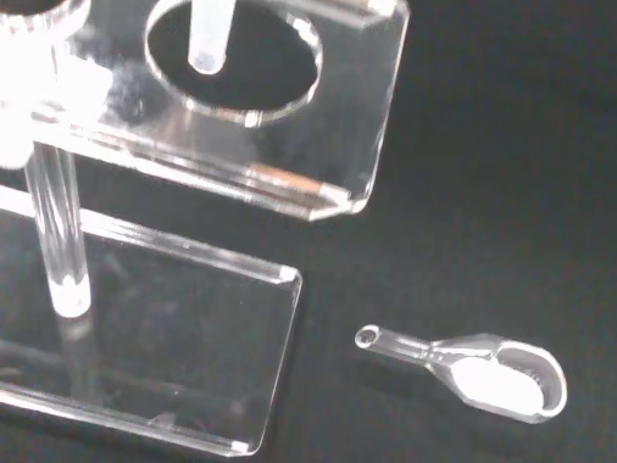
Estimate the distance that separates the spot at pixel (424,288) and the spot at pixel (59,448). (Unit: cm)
Close to 19.0 centimeters.
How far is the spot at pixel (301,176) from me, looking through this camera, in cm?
Roughly 17.9 centimeters from the viewpoint.
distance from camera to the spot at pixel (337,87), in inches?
Maybe 7.6 inches.
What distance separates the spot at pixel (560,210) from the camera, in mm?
432 millimeters from the camera.
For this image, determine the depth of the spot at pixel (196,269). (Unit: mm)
366 millimeters or so.
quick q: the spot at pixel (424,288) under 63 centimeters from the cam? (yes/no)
yes
